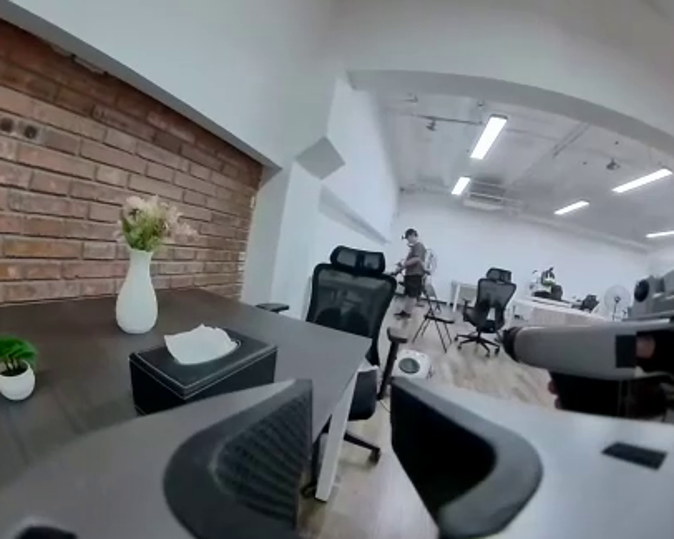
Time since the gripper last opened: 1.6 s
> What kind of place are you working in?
You are in an office with desks and swivel chairs.
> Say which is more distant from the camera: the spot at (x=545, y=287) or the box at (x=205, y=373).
spot at (x=545, y=287)
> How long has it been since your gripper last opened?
It has been 1.6 s since the gripper last opened.
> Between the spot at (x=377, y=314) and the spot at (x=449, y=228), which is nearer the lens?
spot at (x=377, y=314)
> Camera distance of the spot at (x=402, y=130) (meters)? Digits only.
3.5
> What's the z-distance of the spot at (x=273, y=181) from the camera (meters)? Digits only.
1.3
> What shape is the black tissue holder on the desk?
It is a rectangular box shape.
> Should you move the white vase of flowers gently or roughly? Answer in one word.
Gently
